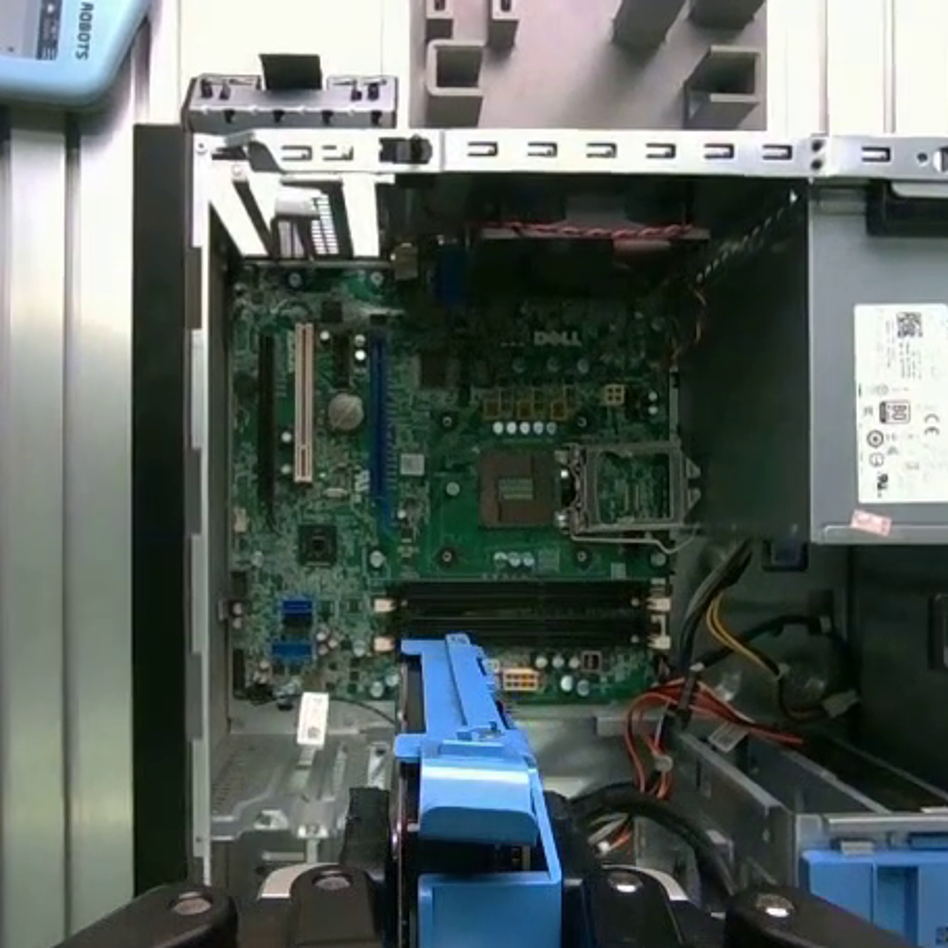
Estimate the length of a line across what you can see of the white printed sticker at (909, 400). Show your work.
Physical size ≈ 7.7 cm
Opposite edges: (909, 306), (909, 502)
Size in the image = 502 - 306 = 196 px
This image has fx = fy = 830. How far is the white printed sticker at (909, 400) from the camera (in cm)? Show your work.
Distance = focal length · physical size / size in the image = 830 · 7.7 / 196 = 32.6 cm
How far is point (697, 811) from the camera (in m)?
0.41
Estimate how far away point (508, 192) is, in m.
0.31
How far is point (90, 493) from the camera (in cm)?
47.3
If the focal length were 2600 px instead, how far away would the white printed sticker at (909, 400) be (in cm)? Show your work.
Distance = focal length · physical size / size in the image = 2600 · 7.7 / 196 = 102.1 cm
